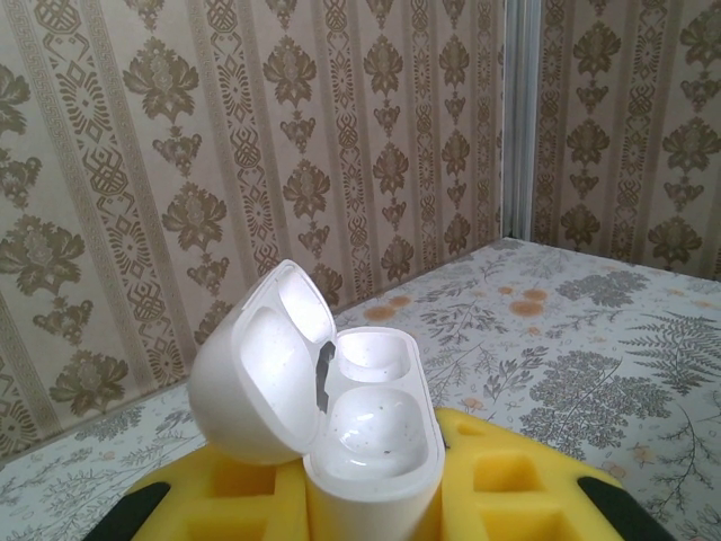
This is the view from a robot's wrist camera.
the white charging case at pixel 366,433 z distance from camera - 7 cm.
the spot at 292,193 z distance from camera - 53 cm.
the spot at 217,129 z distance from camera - 46 cm.
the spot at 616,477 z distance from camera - 30 cm.
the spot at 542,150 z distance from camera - 75 cm.
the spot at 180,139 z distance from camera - 44 cm.
